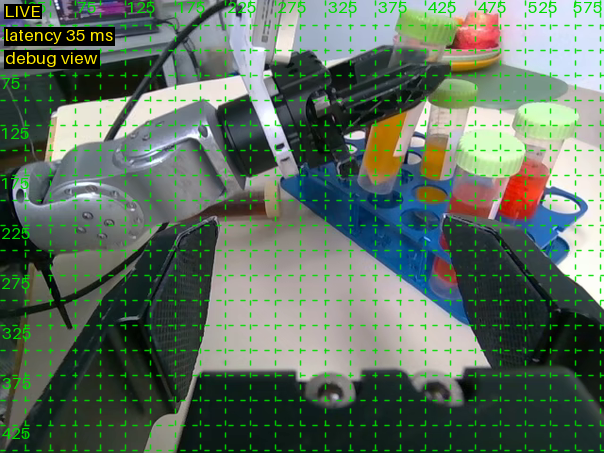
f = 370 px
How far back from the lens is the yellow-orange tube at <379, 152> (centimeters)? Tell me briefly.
The depth of the yellow-orange tube at <379, 152> is 25.5 cm.
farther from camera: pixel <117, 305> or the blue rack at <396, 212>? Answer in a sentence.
Of the two, pixel <117, 305> and the blue rack at <396, 212>, the farther is the blue rack at <396, 212>.
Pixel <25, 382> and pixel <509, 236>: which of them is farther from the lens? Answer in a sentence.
Between pixel <25, 382> and pixel <509, 236>, the greater distance from the camera belongs to pixel <25, 382>.
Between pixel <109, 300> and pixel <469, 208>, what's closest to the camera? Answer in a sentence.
Between pixel <109, 300> and pixel <469, 208>, the one that comes first in depth is pixel <109, 300>.
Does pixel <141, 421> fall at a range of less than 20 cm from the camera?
yes
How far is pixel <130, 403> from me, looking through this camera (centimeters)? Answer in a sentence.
Judging by eye, pixel <130, 403> is 6.5 cm from the camera.
